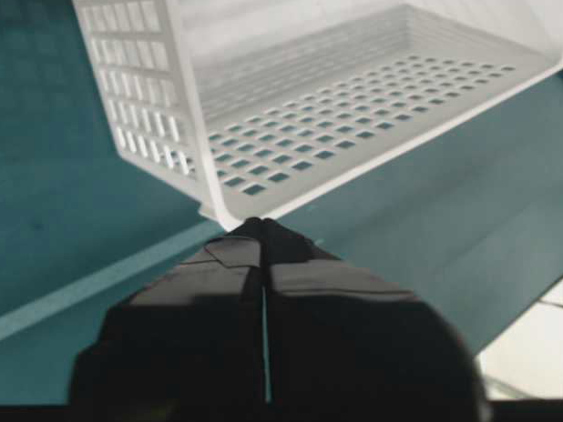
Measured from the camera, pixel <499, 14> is 0.414 m away.
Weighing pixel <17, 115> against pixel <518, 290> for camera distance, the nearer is pixel <17, 115>.
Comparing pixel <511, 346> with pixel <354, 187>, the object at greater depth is pixel <511, 346>.
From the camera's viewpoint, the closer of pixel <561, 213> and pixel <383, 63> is pixel <383, 63>.
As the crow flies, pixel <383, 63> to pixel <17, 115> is 0.268 m.
